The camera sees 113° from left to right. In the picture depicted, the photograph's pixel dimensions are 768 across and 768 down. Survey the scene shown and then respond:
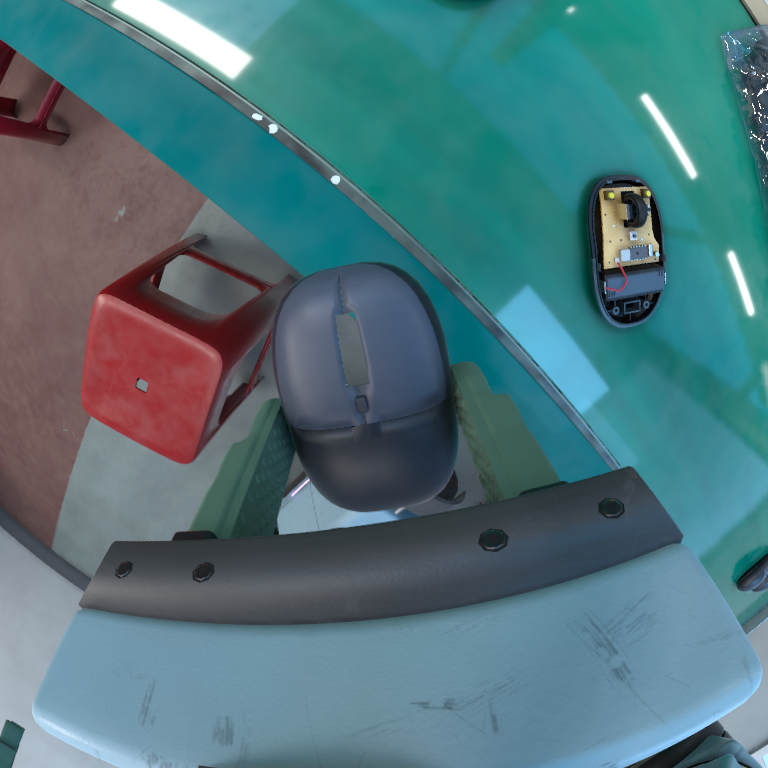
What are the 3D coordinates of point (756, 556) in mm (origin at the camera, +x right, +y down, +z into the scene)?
(708, 328, 448)

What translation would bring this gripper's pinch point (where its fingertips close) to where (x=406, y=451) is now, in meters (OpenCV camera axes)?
(0.013, 0.015, -0.022)

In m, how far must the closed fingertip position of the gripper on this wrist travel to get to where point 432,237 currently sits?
0.124

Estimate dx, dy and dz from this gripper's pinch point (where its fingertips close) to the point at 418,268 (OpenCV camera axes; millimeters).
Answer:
(26, -78, 78)

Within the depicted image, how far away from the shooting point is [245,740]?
0.031 metres

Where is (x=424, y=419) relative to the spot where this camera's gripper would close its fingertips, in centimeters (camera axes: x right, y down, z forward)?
(1.9, 0.4, -2.4)

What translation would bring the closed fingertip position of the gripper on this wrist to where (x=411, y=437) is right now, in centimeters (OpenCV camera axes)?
(1.4, 1.0, -2.4)

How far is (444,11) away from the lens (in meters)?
0.156

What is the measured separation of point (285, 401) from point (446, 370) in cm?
5.6

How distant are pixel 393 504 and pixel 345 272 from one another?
0.090 m

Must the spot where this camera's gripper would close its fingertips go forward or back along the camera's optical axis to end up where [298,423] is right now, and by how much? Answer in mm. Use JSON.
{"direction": "back", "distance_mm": 22}

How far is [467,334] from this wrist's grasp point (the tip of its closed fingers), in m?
0.121

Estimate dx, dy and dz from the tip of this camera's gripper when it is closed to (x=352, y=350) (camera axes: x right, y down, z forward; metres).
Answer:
(-0.080, -0.098, 0.904)

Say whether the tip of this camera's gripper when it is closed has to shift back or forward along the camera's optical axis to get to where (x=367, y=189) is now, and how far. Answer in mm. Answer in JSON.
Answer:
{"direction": "forward", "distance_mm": 57}

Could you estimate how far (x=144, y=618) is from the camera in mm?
50

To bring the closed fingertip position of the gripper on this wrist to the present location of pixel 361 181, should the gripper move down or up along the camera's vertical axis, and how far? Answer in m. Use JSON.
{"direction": "up", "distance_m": 0.125}

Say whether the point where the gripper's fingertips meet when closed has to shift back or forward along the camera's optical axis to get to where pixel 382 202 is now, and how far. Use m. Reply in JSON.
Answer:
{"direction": "forward", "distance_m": 0.061}

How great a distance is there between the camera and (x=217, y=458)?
121.3 cm

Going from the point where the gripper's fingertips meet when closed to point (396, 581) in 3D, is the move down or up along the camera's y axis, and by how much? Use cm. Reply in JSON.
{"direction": "down", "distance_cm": 2.2}
